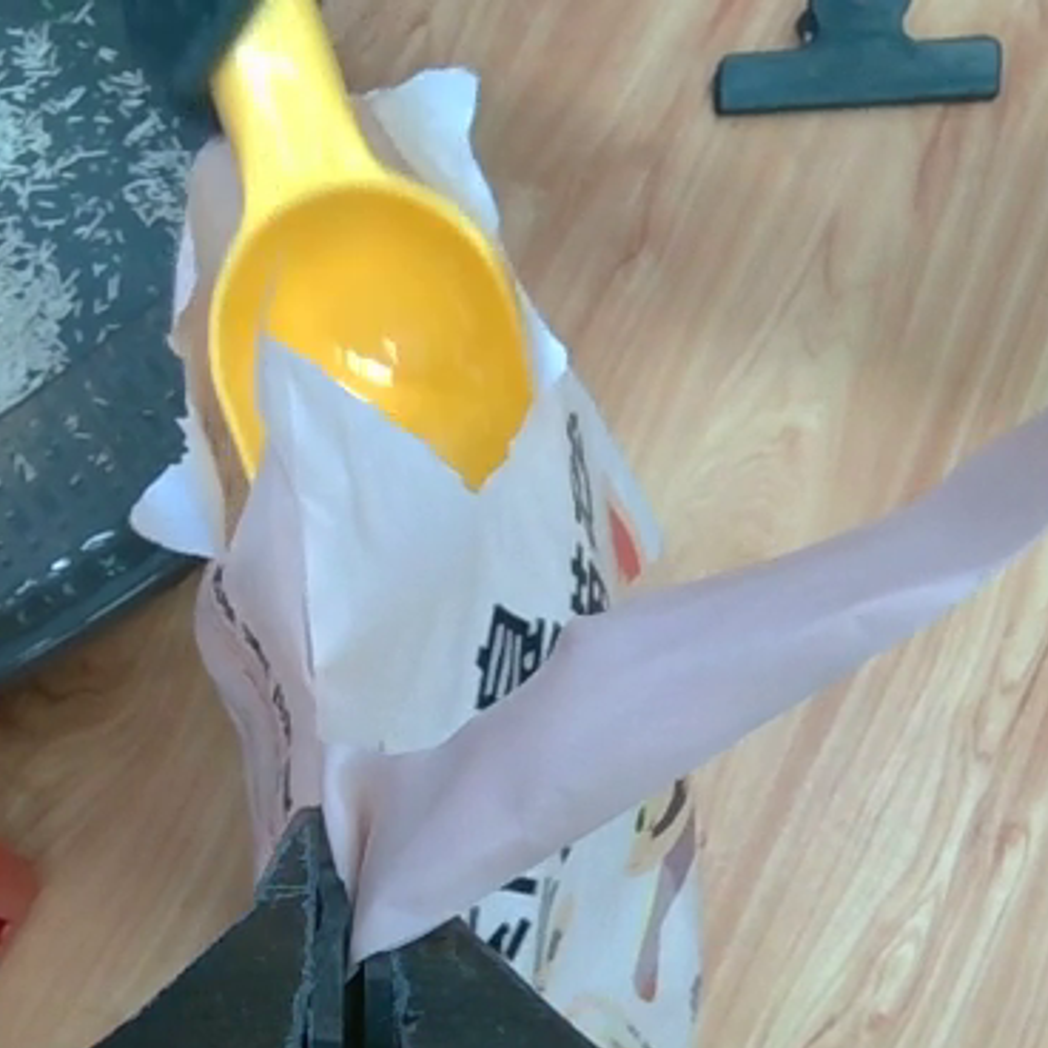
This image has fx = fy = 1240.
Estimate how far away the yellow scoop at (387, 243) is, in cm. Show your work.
True span ≈ 4.4 cm
Edge pixels: (237, 241), (490, 246)
Span in the image = √((490 - 237)² + (246 - 241)²) = 253 px
Depth = focal length · true span / span in the image = 1240 · 4.4 / 253 = 21.6 cm
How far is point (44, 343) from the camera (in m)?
0.46
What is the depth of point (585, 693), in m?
0.12
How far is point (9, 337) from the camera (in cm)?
45.9
